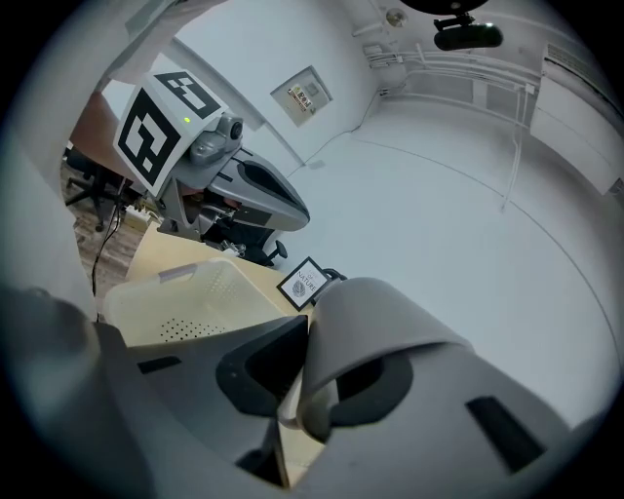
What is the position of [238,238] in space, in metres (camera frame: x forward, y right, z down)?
(1.004, -0.554, -0.065)

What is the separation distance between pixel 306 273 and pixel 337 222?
2.124 feet

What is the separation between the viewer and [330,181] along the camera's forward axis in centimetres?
130.6

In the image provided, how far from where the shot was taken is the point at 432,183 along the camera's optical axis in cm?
78.7

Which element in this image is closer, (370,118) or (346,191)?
(346,191)

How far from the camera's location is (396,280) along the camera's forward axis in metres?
0.76

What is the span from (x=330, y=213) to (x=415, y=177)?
0.70 m

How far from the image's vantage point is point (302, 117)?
1.12 metres

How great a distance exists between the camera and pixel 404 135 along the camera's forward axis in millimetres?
1012

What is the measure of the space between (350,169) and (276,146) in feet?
2.40

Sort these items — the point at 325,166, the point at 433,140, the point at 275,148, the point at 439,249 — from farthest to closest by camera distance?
1. the point at 325,166
2. the point at 275,148
3. the point at 433,140
4. the point at 439,249

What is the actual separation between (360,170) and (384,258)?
810 millimetres

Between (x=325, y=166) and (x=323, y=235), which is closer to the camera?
(x=323, y=235)

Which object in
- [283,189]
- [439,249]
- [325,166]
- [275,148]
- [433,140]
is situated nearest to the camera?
[283,189]

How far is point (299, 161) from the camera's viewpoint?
4.628ft

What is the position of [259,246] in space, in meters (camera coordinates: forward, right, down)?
(1.179, -0.452, -0.009)

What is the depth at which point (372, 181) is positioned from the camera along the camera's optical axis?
105.6 centimetres

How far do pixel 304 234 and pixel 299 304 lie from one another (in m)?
0.76

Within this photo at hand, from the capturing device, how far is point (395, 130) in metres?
1.08

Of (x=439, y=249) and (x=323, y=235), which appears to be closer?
(x=439, y=249)

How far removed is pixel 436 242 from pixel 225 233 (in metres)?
1.31

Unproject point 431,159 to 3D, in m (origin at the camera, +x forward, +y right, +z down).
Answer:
(0.826, 0.874, -0.657)

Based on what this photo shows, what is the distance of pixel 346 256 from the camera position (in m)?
0.98
